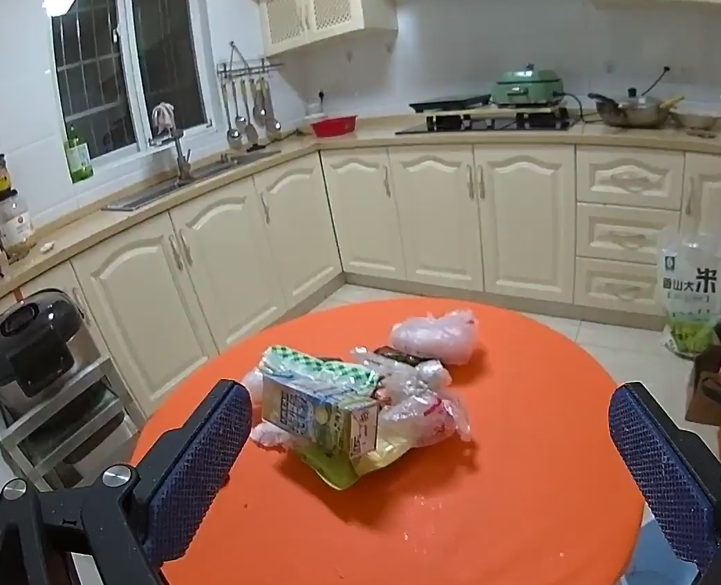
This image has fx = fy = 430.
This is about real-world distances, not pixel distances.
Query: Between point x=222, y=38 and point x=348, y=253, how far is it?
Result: The vector from point x=348, y=253 to point x=222, y=38 has a length of 1.38 m.
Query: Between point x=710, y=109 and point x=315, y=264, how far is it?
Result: The vector from point x=315, y=264 to point x=710, y=109 has a length of 1.94 m.
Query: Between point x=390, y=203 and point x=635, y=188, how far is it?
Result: The vector from point x=635, y=188 to point x=390, y=203 has a length of 1.03 m.
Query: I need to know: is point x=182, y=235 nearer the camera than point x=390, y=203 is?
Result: yep
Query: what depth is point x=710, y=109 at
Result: Point x=710, y=109 is at a depth of 1.17 m.
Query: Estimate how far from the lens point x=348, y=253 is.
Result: From the lens, point x=348, y=253 is about 2.14 m away.
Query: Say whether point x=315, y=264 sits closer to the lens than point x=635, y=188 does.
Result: nope
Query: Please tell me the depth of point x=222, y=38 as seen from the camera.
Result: The photo places point x=222, y=38 at a depth of 1.92 m.
